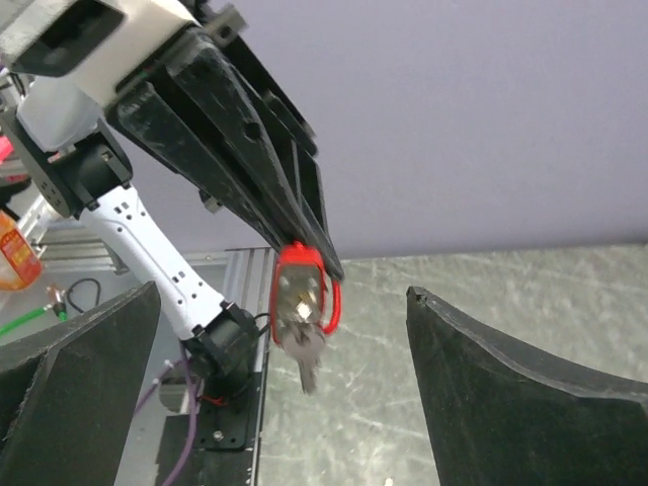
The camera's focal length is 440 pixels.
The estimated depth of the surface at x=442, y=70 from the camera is 642 mm.
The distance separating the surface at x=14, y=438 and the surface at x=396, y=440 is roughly 558 mm.
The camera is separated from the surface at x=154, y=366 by 659 mm.
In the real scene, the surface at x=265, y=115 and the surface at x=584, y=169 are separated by 714 mm, point to point.
